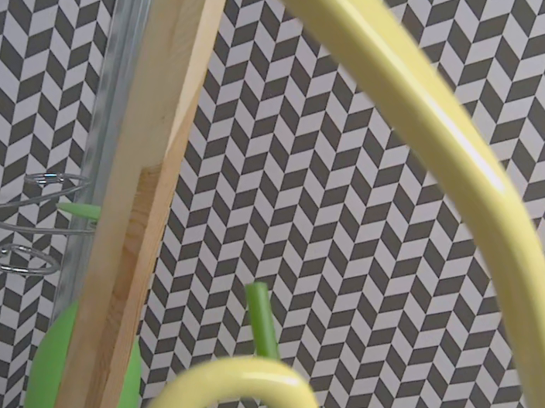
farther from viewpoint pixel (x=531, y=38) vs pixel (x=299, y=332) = Pixel (x=299, y=332).
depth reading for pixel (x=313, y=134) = 22.2 inches.
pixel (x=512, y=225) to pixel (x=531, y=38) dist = 19.8 inches.
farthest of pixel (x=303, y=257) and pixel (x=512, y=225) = Pixel (x=303, y=257).
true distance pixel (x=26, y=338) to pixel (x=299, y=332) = 12.3 inches.
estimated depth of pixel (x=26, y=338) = 24.6 inches.
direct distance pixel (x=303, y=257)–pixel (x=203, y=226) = 4.8 inches.
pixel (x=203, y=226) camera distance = 24.2 inches.
